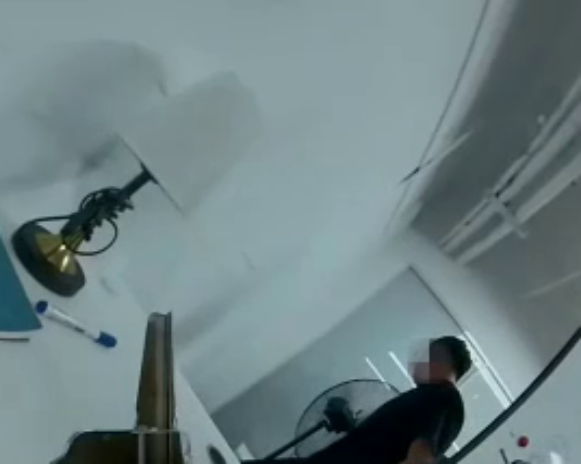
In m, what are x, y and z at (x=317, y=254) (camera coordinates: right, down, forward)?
(0.157, 0.128, 1.940)

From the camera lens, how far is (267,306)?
83.56 inches

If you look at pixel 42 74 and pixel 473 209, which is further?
pixel 473 209

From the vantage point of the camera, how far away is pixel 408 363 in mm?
2825

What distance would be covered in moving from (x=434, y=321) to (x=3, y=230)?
324.9 cm

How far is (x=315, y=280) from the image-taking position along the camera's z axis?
2.493 meters

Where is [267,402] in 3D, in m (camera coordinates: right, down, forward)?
(-0.144, 1.470, 2.618)

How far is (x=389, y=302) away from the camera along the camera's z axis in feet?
9.931

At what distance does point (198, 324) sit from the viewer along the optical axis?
1.462 meters

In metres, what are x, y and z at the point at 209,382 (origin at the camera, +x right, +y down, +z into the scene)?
(-0.651, 1.273, 2.513)

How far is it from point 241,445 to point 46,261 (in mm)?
2791

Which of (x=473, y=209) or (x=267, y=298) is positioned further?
(x=473, y=209)

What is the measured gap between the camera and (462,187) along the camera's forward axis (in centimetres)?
348.9

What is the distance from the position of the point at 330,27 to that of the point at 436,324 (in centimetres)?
288.9

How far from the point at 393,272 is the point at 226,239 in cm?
242.9

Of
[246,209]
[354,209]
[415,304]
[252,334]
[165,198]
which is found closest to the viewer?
[165,198]

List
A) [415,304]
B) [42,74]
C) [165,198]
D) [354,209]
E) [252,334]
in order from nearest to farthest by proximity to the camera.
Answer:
[42,74], [165,198], [354,209], [252,334], [415,304]

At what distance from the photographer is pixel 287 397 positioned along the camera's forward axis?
8.673 ft

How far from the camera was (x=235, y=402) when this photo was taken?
2.593 m

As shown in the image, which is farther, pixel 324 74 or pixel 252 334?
pixel 252 334

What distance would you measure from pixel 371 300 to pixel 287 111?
252.6 centimetres

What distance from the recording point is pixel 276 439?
8.218 ft

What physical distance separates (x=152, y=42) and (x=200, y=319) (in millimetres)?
1246
